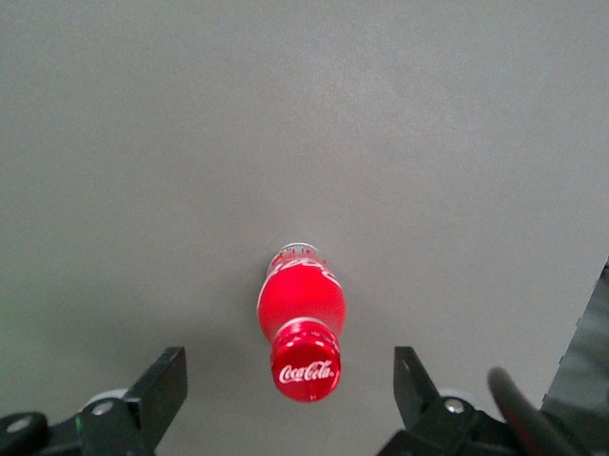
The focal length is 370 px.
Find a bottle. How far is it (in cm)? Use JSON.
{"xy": [301, 299], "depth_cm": 18.8}
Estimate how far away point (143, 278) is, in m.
0.32
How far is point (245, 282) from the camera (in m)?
0.32
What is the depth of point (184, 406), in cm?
32.6
